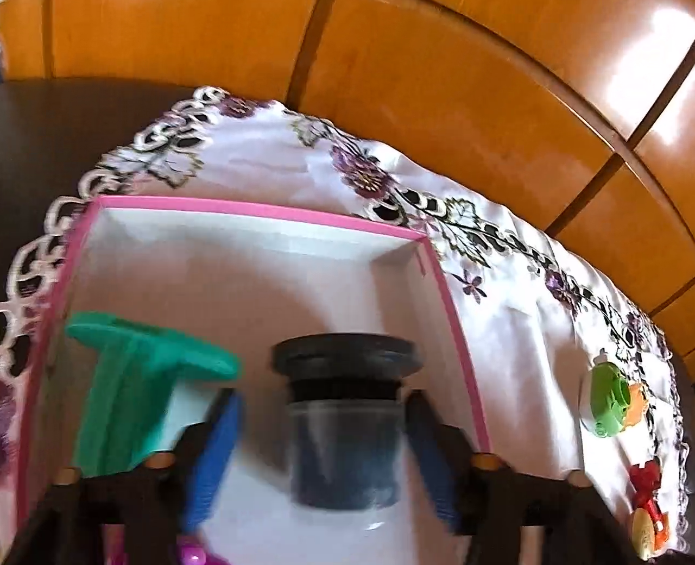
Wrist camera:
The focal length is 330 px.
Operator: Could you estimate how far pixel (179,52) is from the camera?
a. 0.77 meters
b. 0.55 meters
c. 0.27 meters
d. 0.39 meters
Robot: c
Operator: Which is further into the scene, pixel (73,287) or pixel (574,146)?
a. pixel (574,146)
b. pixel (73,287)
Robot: a
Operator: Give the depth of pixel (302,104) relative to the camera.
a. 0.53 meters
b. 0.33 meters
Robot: b
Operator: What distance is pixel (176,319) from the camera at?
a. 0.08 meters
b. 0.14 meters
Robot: b
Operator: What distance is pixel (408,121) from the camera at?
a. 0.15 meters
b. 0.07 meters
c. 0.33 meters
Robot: c
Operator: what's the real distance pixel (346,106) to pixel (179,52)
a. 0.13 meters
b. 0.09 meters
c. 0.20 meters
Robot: c
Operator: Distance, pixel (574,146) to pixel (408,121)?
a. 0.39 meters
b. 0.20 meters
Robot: b
